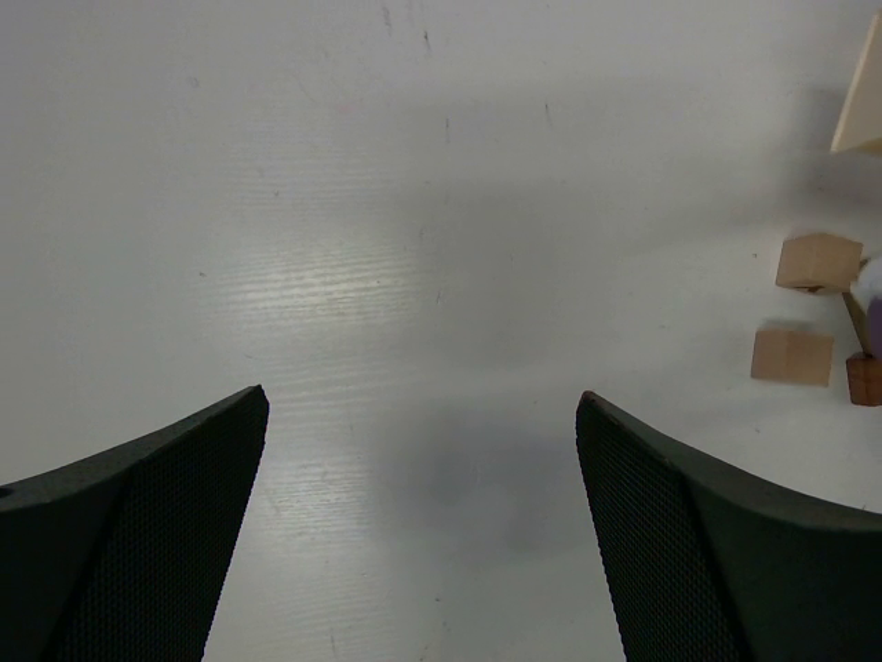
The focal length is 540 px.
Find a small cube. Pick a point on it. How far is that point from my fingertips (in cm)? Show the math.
Where the fingertips would meet: at (417, 398), depth ~ 14.9 cm
Small cube: at (819, 262), depth ~ 31.9 cm
Ahead = object depth - fingertip depth = 31.9 - 14.9 = 17.0 cm
Right of the fingertips ~ 23.3 cm
Down from the fingertips ~ -6.1 cm
Straight-line distance = sqrt(ahead**2 + right**2 + down**2) = sqrt(17.0**2 + 23.3**2 + (-6.1)**2) = 29.5 cm
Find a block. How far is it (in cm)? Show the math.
Pixel: (794, 357)
Edges: (789, 383), (796, 331)
Size in pixels = sqrt((796 - 789)**2 + (383 - 331)**2) = 52 px
Actual size ~ 3.1 cm
Distance = focal length * actual size / size in pixels = 540 * 3.1 / 52 = 32.2 cm
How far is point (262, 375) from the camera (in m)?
0.320
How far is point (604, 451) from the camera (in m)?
0.122
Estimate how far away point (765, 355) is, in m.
0.332
